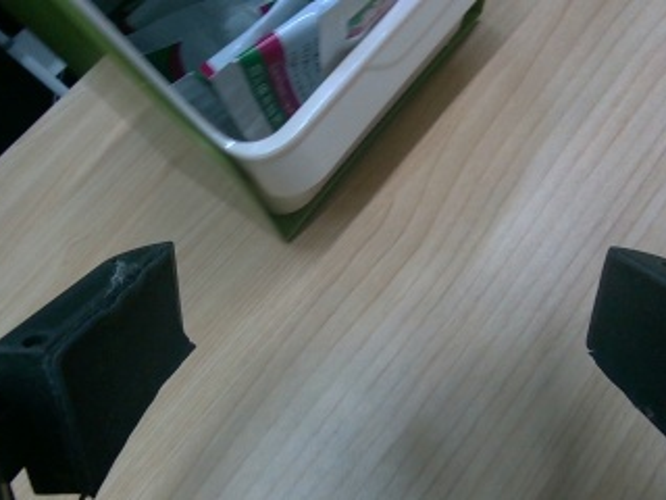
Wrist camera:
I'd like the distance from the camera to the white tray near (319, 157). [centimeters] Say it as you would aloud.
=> Thirteen centimetres.
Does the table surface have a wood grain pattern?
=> Yes, the surface shows a light wood grain.
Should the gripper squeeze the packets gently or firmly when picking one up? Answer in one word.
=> Gently
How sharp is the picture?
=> The picture is somewhat soft and blurry.
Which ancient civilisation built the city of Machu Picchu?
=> The Inca
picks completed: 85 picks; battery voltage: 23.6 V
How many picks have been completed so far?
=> 85 picks have been completed.
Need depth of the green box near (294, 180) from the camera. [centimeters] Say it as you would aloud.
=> Thirteen centimetres.
